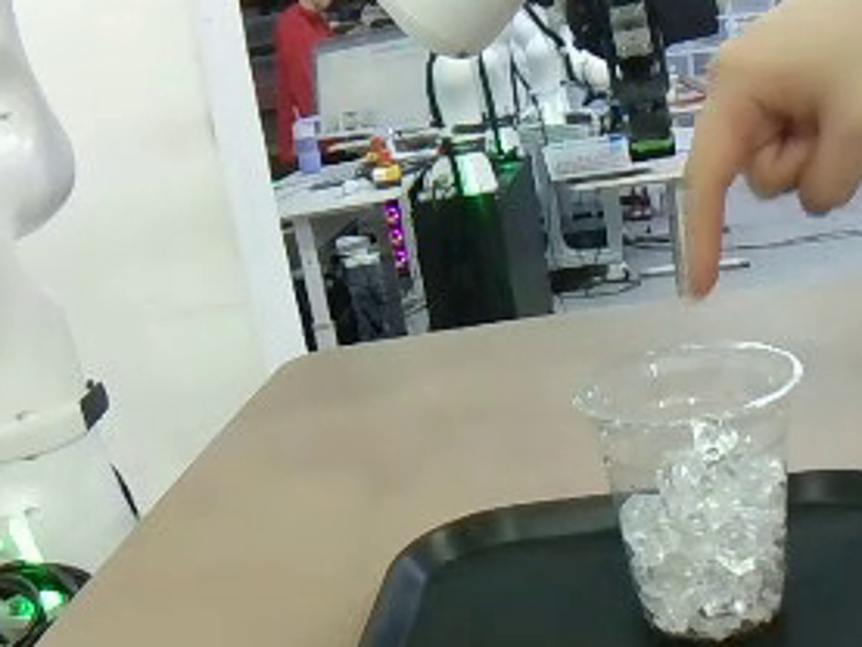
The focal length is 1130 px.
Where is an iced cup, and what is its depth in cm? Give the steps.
Pixel: (689, 418)
Edges: (668, 632), (692, 346)
Span in pixels = sqrt((692 - 668)**2 + (632 - 346)**2) = 287 px
Real span ~ 11.3 cm
Depth = focal length * real span / span in pixels = 1130 * 11.3 / 287 = 44.5 cm
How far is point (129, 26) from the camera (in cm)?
171.7
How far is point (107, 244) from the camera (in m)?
1.850
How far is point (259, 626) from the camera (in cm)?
51.9
